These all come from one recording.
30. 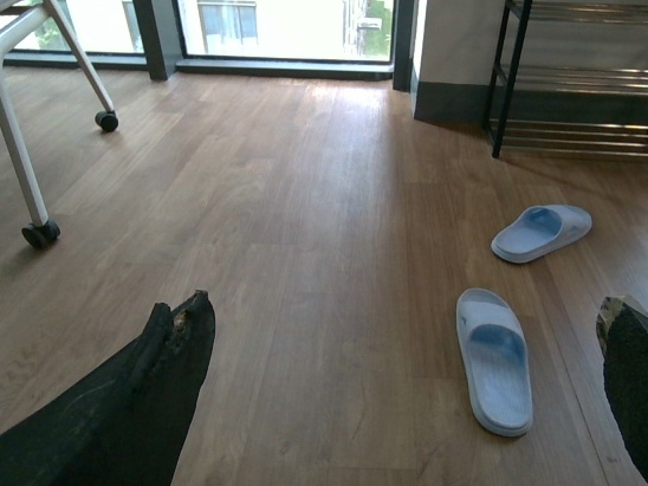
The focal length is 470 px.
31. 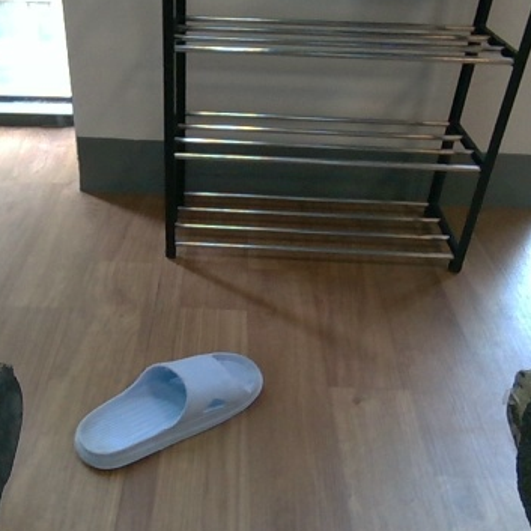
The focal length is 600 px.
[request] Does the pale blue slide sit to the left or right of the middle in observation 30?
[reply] right
